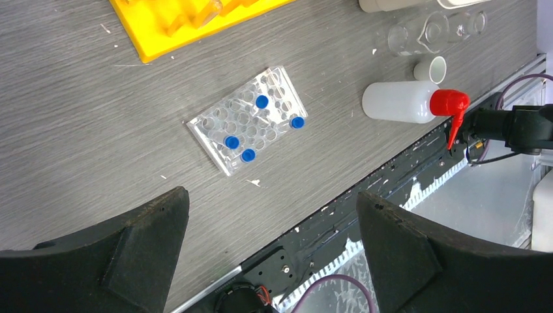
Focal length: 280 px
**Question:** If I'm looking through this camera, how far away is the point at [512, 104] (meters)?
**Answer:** Approx. 0.672 m.

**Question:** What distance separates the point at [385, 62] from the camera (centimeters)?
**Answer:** Approx. 46.3 cm.

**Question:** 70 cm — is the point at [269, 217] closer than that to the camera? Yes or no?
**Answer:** Yes.

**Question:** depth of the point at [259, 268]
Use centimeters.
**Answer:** Approx. 41.8 cm.

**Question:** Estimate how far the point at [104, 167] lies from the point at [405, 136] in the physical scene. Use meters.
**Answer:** Approx. 0.480 m.

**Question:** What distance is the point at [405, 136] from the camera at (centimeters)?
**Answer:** Approx. 52.0 cm.

